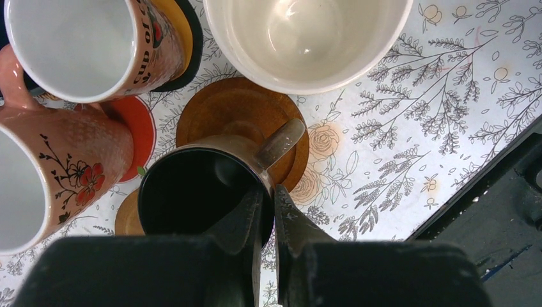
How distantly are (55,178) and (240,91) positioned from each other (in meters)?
0.128

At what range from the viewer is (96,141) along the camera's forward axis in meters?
0.181

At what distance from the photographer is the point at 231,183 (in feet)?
0.637

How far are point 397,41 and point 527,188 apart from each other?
15.9 cm

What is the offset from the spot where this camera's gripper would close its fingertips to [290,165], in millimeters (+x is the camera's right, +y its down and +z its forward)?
(17, -11, 74)

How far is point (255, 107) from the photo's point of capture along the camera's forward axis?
215 mm

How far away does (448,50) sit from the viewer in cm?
20.0

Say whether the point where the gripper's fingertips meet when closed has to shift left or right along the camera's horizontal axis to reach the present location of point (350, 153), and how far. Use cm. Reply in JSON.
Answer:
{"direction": "right", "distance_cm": 6.7}

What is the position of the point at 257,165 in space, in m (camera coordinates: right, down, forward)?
(-0.007, 0.005, 0.134)

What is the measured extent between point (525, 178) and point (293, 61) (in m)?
0.207

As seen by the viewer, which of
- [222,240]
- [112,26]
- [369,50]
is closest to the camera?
[222,240]

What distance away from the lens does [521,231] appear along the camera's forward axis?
22.7 cm

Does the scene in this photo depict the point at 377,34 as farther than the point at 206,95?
No

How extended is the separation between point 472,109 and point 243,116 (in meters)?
0.176

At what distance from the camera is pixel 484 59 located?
7.83 inches

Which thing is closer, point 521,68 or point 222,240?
point 222,240

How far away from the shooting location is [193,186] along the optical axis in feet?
0.566

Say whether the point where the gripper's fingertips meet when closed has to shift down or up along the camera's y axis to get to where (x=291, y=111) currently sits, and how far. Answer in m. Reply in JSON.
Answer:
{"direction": "up", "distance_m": 0.053}

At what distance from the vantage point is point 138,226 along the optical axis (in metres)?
0.252

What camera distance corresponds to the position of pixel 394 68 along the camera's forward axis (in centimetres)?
20.6

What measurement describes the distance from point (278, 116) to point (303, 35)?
6.3 cm

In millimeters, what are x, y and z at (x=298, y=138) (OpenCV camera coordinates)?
(13, -9, 139)

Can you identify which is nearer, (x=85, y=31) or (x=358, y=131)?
(x=85, y=31)

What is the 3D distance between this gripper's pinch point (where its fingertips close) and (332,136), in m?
0.097

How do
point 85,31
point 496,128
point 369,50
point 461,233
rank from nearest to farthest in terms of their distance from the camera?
point 369,50 < point 85,31 < point 496,128 < point 461,233

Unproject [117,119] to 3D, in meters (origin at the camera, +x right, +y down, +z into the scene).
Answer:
(-0.132, -0.031, 0.234)

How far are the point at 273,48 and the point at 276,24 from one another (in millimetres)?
17
